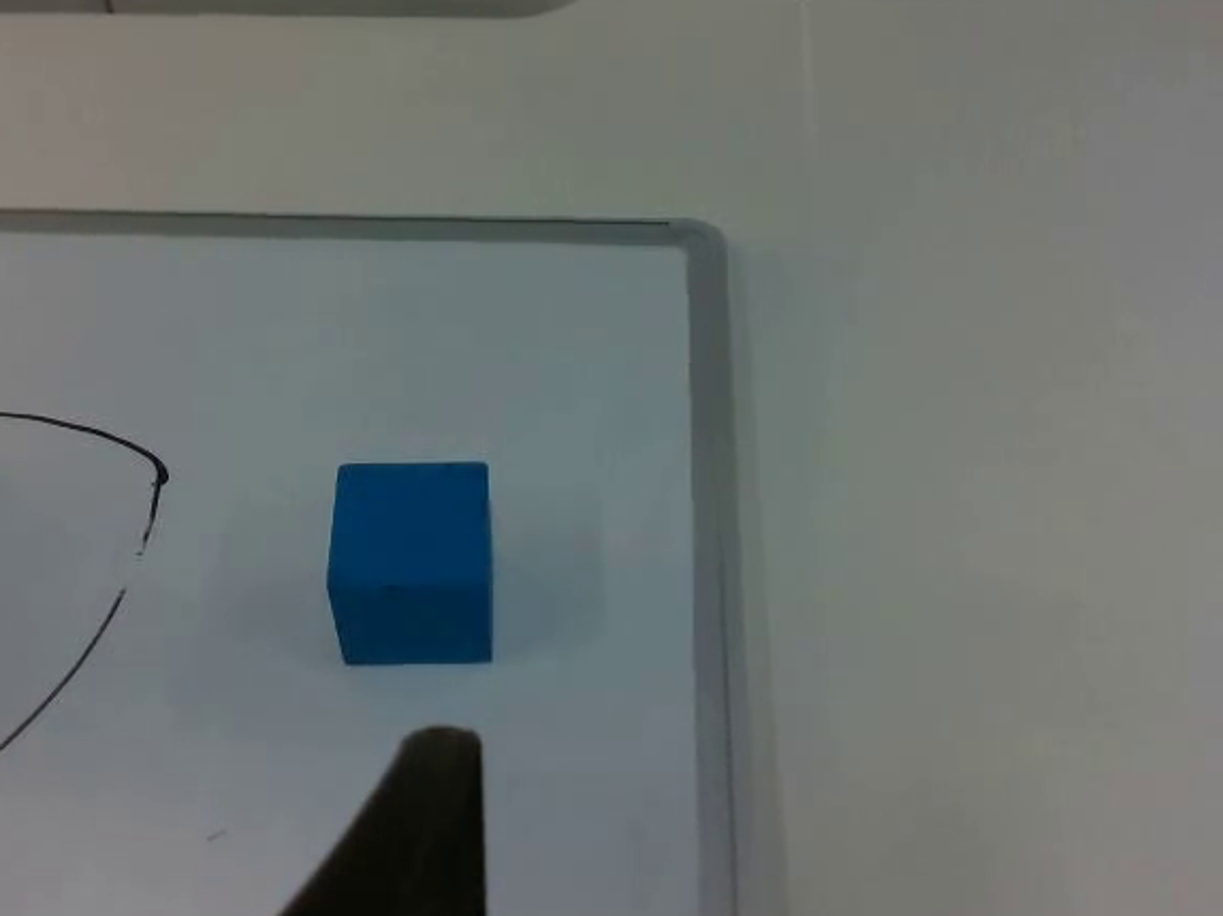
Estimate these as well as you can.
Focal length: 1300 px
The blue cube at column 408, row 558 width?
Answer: About 49 mm.
